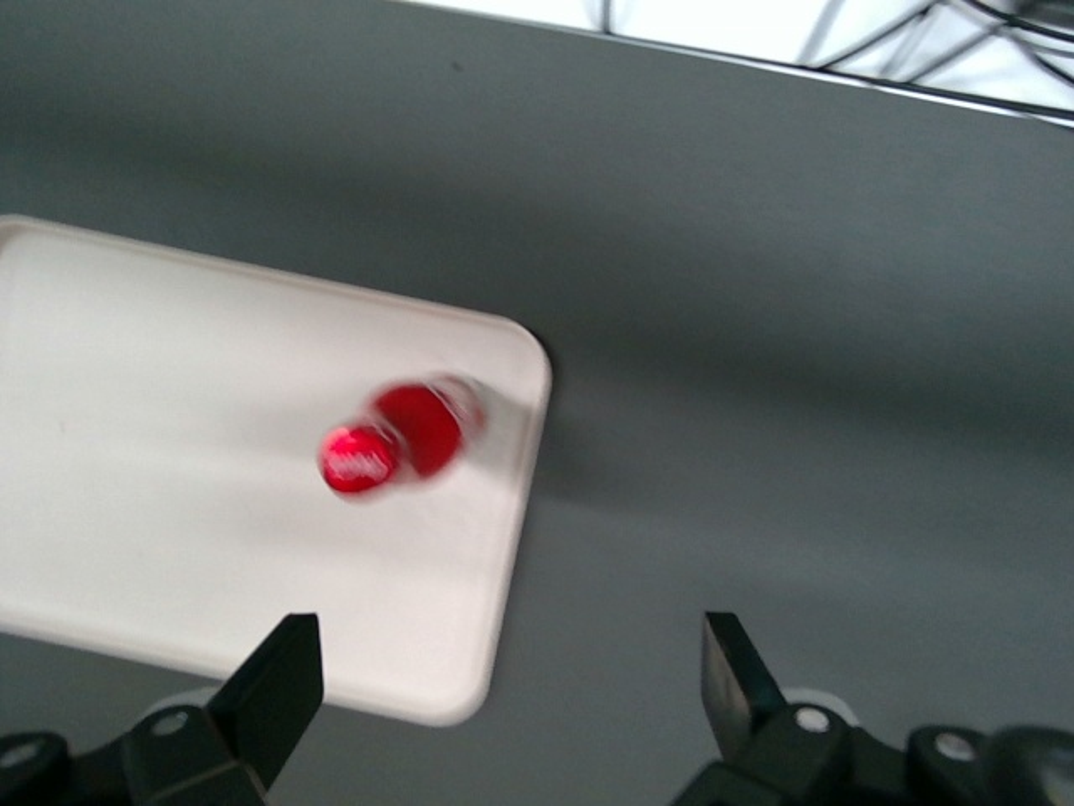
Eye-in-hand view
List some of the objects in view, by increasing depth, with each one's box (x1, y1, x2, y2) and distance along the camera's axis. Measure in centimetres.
- red bottle: [319, 376, 485, 495]; 27.7 cm
- white tray: [0, 217, 550, 724]; 42.2 cm

